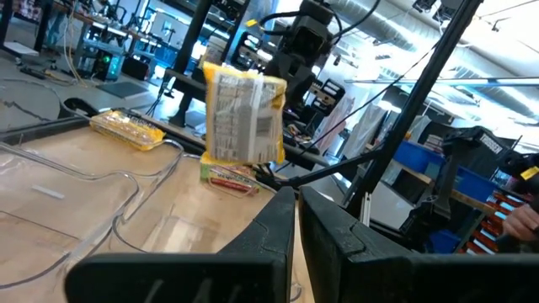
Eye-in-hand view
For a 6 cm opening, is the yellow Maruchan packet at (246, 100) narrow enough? No
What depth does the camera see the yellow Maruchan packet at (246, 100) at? The yellow Maruchan packet at (246, 100) sits about 33.7 cm away.
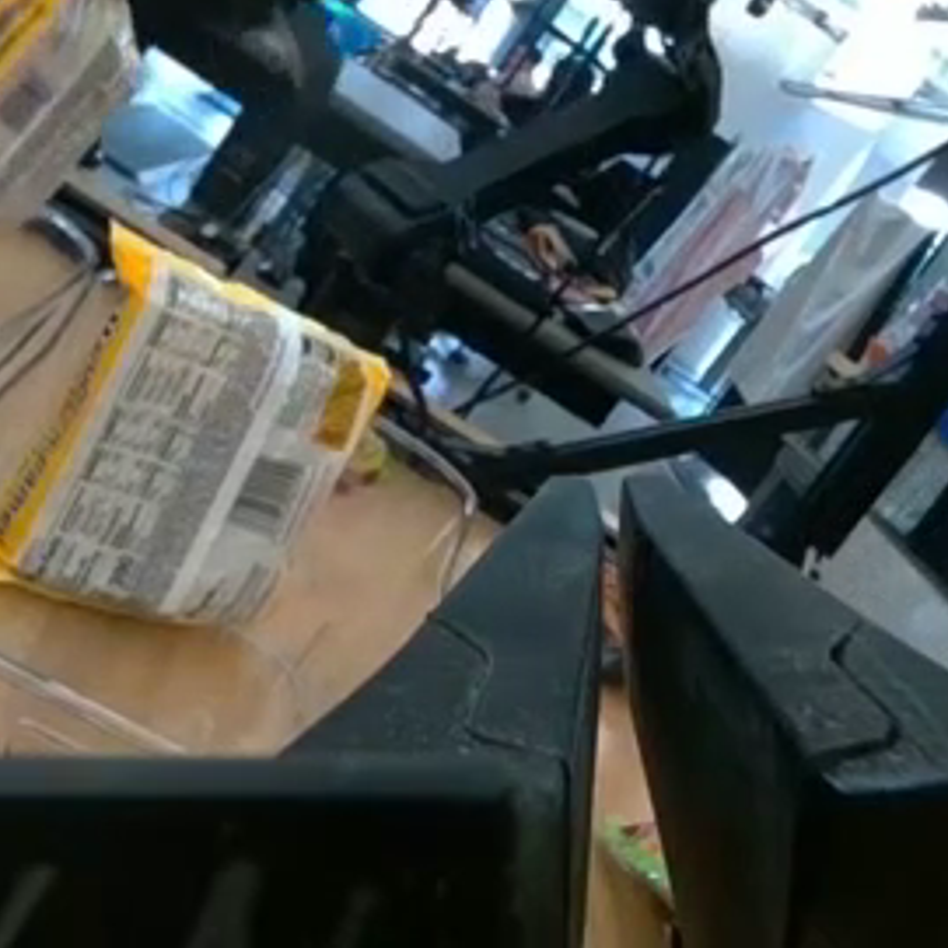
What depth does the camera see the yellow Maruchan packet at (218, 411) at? The yellow Maruchan packet at (218, 411) sits about 37.6 cm away.
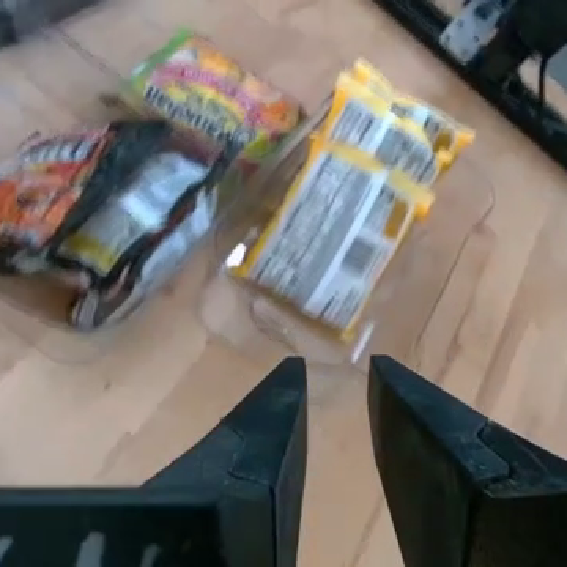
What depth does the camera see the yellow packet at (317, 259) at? The yellow packet at (317, 259) sits about 42.0 cm away.
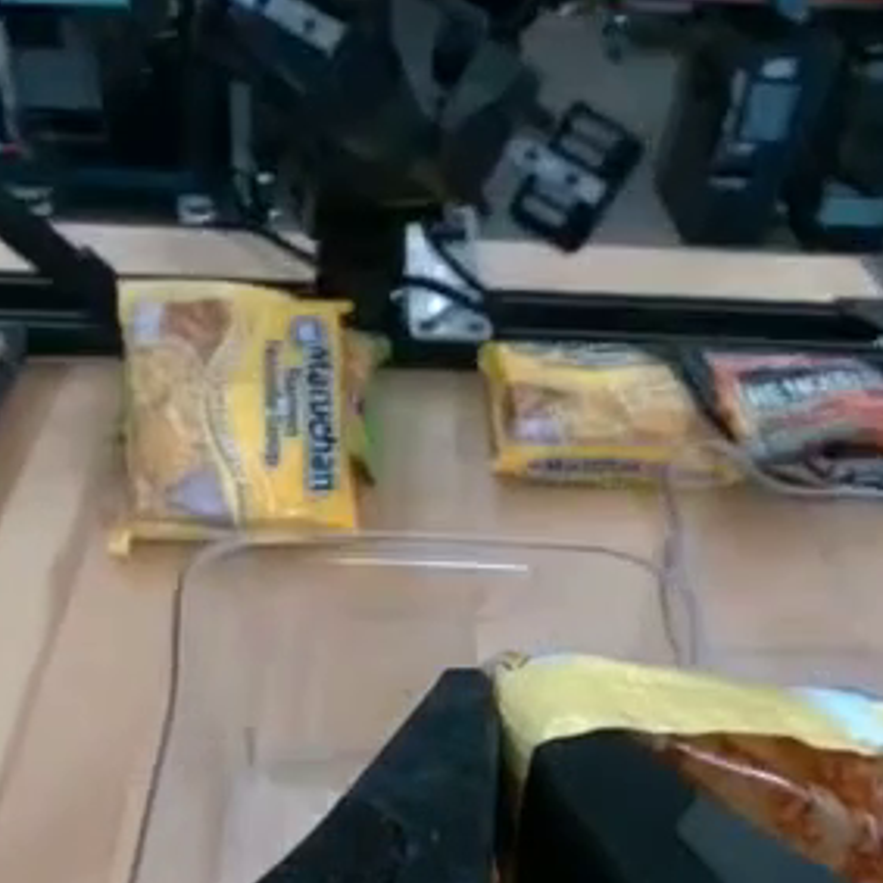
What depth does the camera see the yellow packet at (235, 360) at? The yellow packet at (235, 360) sits about 50.3 cm away.
